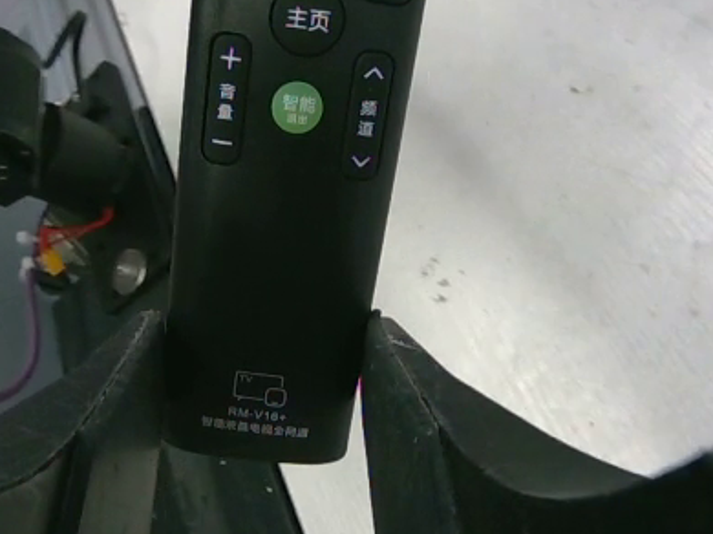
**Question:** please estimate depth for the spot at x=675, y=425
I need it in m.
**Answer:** 0.270m

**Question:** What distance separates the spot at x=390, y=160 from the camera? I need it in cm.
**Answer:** 13.3cm

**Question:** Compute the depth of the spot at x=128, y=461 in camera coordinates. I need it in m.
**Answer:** 0.104m

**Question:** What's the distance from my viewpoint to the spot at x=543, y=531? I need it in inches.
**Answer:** 2.1in

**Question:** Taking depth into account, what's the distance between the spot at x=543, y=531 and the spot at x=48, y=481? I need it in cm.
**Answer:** 4.6cm

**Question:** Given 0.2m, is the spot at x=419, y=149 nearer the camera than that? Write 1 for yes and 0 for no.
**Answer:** 0

